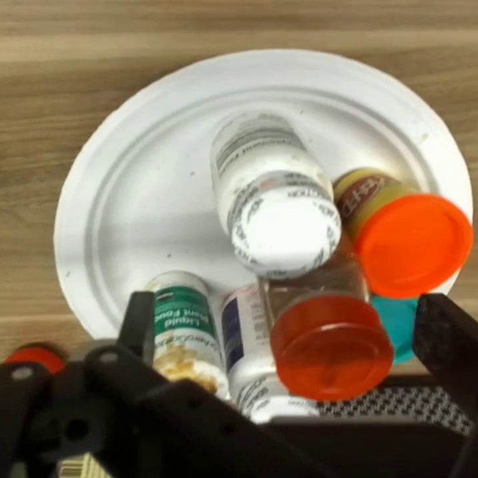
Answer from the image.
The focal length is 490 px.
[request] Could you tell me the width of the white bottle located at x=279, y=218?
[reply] About 4.3 centimeters, judging by the image.
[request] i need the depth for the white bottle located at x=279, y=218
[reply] About 17.0 centimeters.
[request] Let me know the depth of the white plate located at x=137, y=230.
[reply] 26.8 centimeters or so.
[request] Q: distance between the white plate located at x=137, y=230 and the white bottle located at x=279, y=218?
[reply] About 11.6 centimeters apart.
